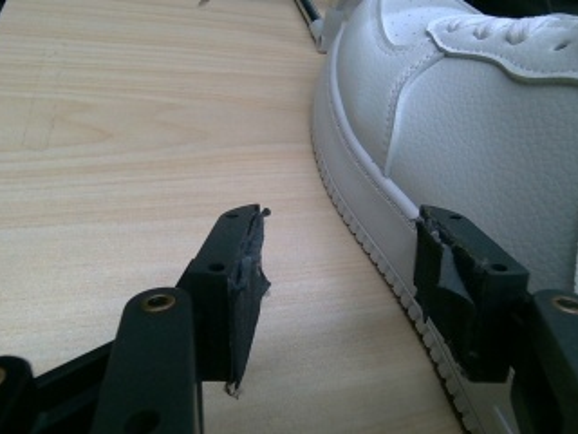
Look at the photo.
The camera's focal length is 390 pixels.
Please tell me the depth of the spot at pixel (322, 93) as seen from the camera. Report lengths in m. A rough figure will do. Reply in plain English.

I'd estimate 0.19 meters.

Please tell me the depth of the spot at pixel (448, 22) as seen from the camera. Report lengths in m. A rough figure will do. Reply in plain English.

I'd estimate 0.14 meters.

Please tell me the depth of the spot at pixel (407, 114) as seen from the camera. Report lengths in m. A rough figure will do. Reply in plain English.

I'd estimate 0.13 meters.

